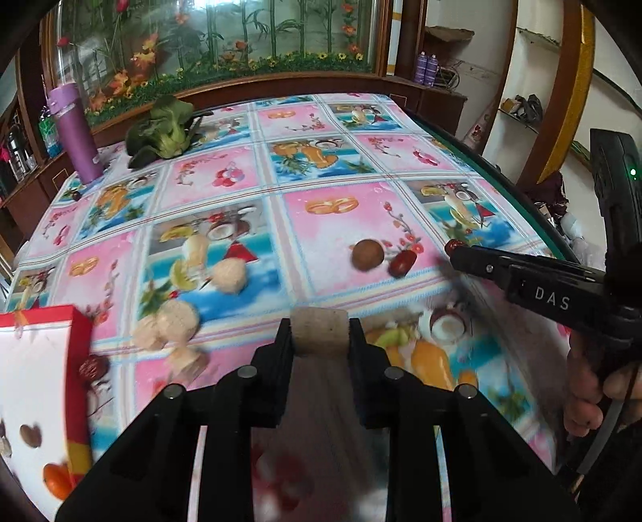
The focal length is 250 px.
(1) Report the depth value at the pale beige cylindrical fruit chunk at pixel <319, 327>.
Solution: 105 mm
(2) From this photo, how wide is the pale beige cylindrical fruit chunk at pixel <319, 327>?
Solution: 25 mm
